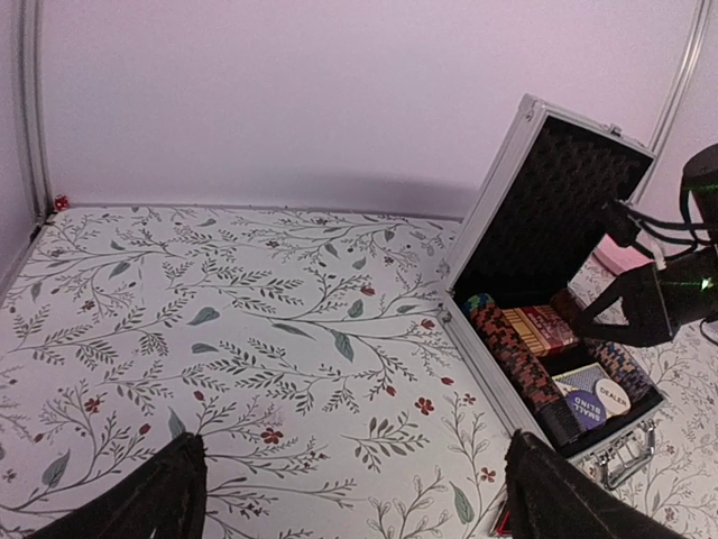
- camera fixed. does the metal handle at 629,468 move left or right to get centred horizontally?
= left
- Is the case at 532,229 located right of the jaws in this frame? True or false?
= true
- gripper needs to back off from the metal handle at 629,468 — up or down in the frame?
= up
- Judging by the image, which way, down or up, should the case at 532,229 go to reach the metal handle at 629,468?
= down
